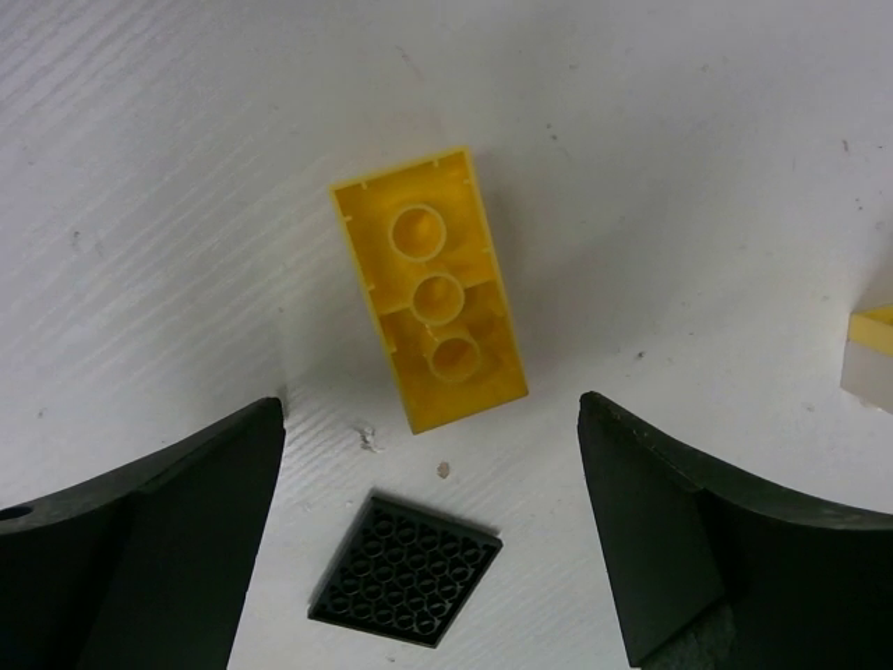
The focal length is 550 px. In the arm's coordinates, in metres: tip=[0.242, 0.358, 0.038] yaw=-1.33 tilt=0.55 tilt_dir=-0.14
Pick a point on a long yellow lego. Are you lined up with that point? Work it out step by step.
Long yellow lego: at (413, 219)
Where the gripper would land: (429, 410)
Error right in the picture ≈ -0.004 m
Error up in the picture ≈ 0.052 m
Picture right, in the arm's axes = (cos(yaw), sin(yaw)) = (cos(-1.33), sin(-1.33)) = (0.238, -0.971)
Picture up, in the arm's axes = (-sin(yaw), cos(yaw)) = (0.971, 0.238)
Move = error right * picture right + error up * picture up = -0.004 * (0.238, -0.971) + 0.052 * (0.971, 0.238) = (0.050, 0.016) m
Target = tip + move = (0.242, 0.358) + (0.050, 0.016) = (0.292, 0.374) m
Distance to move = sqrt(0.050^2 + 0.016^2) = 0.052 m
Lined up (within 0.02 m)? 0.052 >= 0.02, so no
